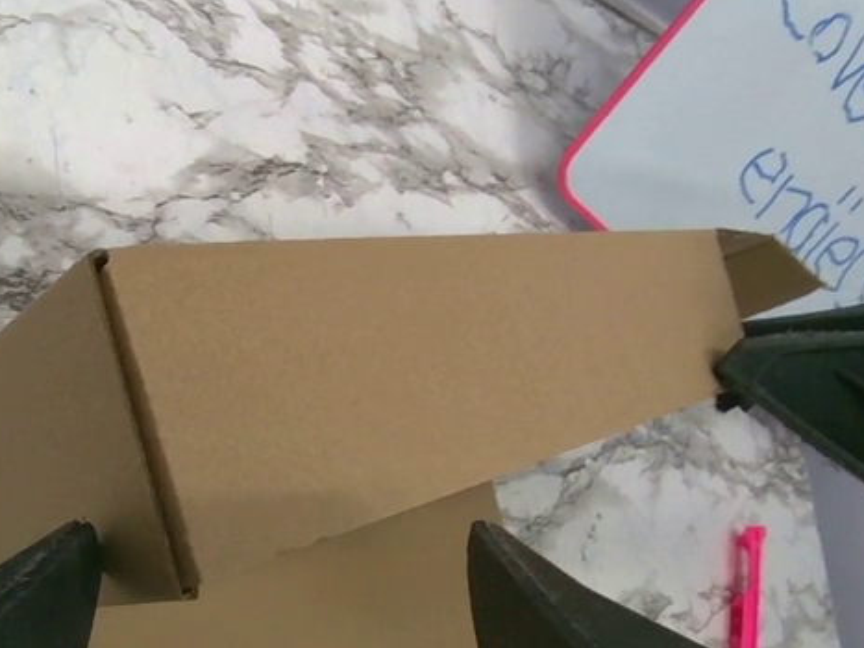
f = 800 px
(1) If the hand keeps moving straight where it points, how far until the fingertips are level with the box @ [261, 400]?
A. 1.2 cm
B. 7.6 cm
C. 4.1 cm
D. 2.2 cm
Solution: D.
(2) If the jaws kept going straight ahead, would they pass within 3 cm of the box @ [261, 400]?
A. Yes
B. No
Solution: A.
